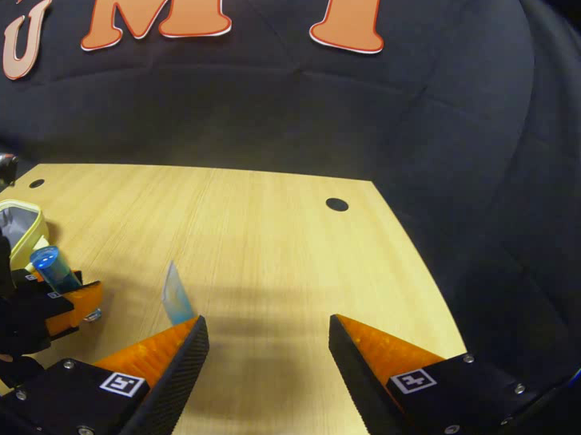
Input: Pixel (218,146) or pixel (294,353): which one is nearer the camera?
Output: Pixel (294,353)
Input: So how far away from us is pixel (475,177) in this picture?
Output: About 64.0 centimeters
Input: How far away does pixel (251,235) sit from the point where this was shot?
Output: About 45.9 centimeters
Input: Depth to pixel (304,135), please.
Output: About 60.3 centimeters
Input: Which is the closer of the two, pixel (264,323) or pixel (437,270)?
Output: Pixel (264,323)
Input: Distance between pixel (251,235) and pixel (264,323) please
Output: About 19.5 centimeters
